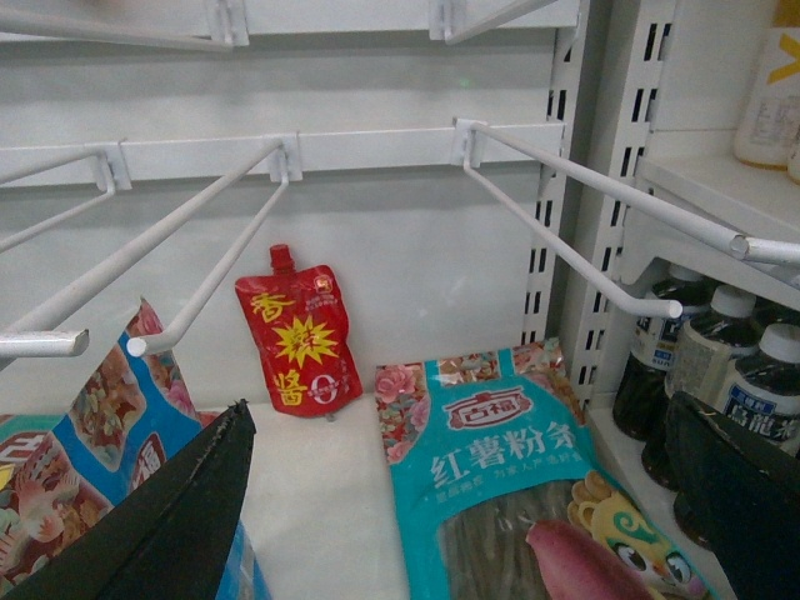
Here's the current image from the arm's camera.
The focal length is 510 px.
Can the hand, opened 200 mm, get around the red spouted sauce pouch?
yep
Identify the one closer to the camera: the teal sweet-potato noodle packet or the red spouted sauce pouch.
the teal sweet-potato noodle packet
